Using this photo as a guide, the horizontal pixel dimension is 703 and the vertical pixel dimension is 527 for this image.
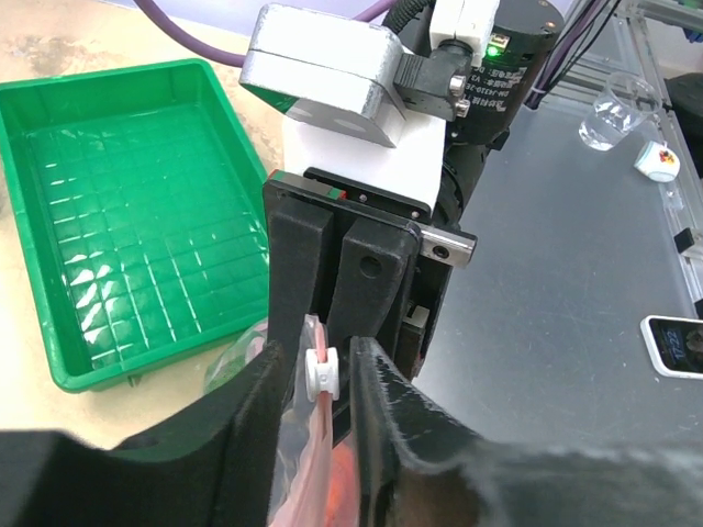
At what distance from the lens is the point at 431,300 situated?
20.0 cm

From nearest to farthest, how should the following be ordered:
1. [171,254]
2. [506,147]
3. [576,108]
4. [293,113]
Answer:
1. [293,113]
2. [171,254]
3. [506,147]
4. [576,108]

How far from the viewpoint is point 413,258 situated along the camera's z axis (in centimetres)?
16.3

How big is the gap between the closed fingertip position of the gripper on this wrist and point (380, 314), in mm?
26

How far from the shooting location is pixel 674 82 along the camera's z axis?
1143 millimetres

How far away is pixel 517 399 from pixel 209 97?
51.6 cm

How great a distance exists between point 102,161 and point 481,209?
483 mm

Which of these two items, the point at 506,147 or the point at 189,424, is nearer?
the point at 189,424

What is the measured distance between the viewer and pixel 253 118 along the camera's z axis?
0.649 metres

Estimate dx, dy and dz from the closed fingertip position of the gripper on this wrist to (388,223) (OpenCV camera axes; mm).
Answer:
(21, -39, 11)

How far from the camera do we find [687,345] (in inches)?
23.11

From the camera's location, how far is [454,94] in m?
0.132

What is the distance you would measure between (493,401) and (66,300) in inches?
17.63

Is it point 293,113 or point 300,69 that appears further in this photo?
point 293,113

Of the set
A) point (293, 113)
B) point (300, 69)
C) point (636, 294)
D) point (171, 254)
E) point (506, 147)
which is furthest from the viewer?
point (506, 147)

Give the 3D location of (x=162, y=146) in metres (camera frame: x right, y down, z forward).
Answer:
(-0.237, -0.146, 0.588)

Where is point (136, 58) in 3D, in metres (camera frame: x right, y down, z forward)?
(-0.303, -0.289, 0.662)

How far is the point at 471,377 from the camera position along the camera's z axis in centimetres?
51.1

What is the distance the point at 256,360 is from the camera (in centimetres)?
11.8

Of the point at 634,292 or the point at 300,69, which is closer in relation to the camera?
the point at 300,69

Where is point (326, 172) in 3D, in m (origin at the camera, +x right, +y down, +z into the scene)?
(-0.009, -0.033, 0.174)

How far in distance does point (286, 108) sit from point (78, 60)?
2.109ft

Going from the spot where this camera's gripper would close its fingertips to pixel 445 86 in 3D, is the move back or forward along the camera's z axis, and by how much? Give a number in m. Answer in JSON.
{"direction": "back", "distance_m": 0.019}

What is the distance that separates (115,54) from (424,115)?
0.666m

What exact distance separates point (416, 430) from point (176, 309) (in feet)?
1.471

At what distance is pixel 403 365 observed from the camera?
212 millimetres

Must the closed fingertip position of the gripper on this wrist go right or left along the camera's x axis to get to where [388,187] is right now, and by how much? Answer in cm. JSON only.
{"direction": "right", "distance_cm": 2.2}
